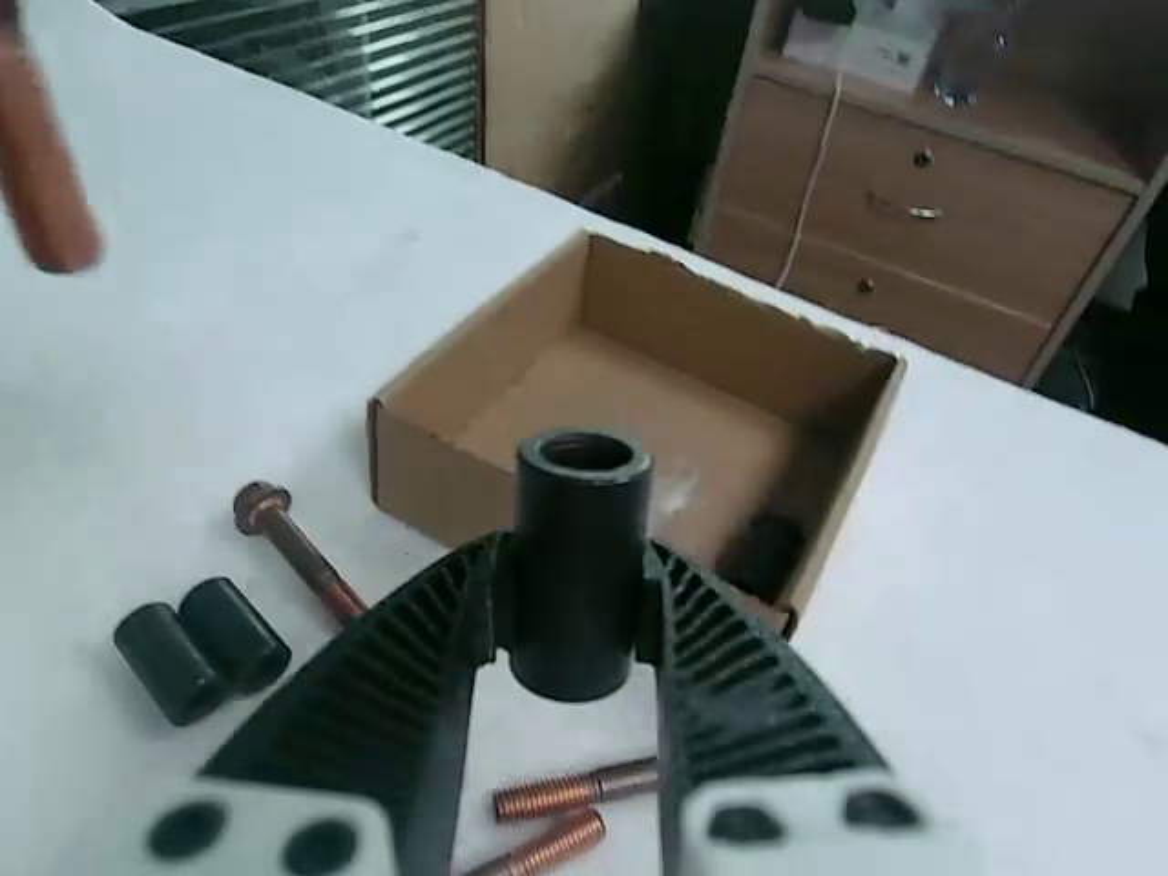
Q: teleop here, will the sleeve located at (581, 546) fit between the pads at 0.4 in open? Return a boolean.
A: false
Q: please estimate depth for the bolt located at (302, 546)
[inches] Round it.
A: 11 in
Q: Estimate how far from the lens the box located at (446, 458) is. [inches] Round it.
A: 11 in
